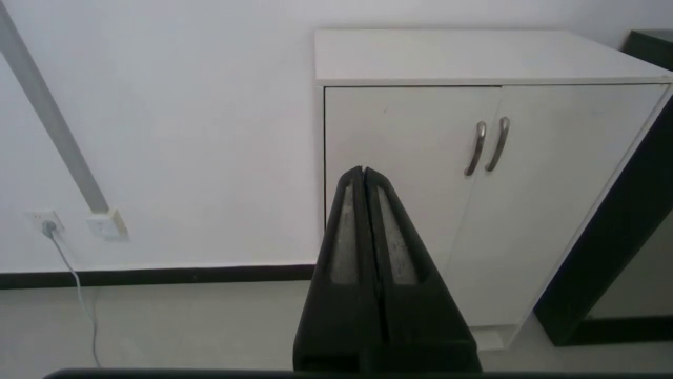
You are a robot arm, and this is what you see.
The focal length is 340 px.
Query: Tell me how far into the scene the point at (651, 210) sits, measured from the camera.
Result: About 74.8 centimetres.
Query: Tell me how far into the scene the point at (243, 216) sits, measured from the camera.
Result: About 106.5 centimetres.
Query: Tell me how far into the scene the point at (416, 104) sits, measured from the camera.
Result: About 51.6 centimetres.
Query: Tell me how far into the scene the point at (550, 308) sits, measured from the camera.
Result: About 107.9 centimetres.
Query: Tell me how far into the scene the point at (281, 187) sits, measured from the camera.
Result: About 100.5 centimetres.
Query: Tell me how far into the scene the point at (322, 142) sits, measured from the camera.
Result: About 52.3 centimetres.
